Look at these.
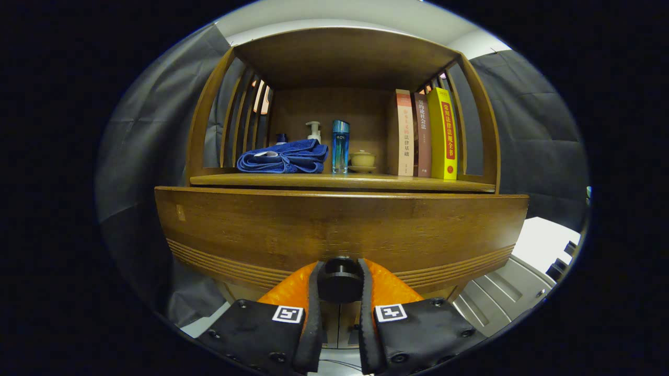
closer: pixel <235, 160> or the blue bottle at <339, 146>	pixel <235, 160>
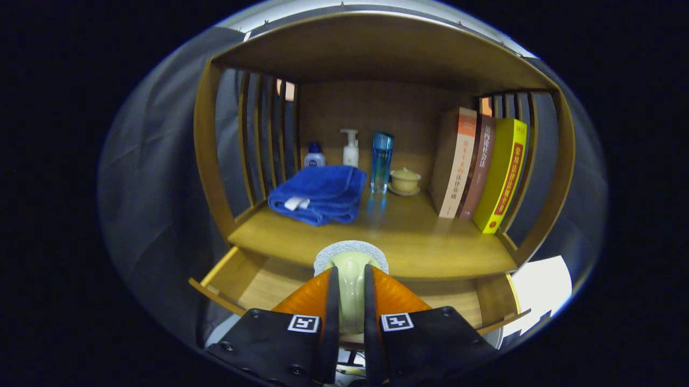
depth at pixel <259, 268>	32.6 cm
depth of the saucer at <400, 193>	46.6 cm
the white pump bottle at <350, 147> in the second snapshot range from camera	48.0 cm
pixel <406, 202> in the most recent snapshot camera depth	44.9 cm
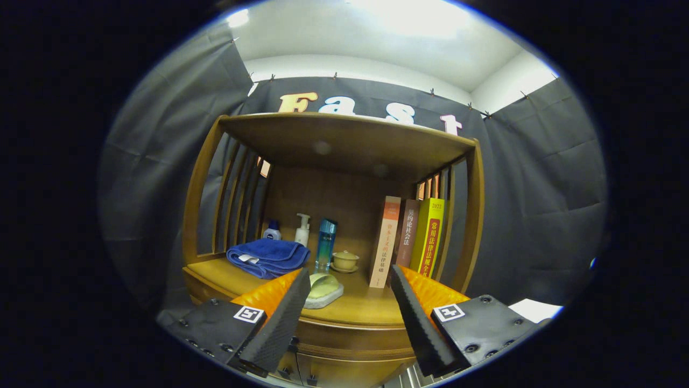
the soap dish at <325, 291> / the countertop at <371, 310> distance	10.5 cm
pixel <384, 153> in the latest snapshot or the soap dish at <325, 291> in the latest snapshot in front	the soap dish at <325, 291> in the latest snapshot
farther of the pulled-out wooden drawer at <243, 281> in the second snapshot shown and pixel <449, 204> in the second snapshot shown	pixel <449, 204> in the second snapshot shown
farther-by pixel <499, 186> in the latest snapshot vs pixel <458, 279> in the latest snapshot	70.1 cm
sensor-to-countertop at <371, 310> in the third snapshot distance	29.3 cm
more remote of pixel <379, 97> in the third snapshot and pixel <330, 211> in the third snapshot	pixel <379, 97> in the third snapshot
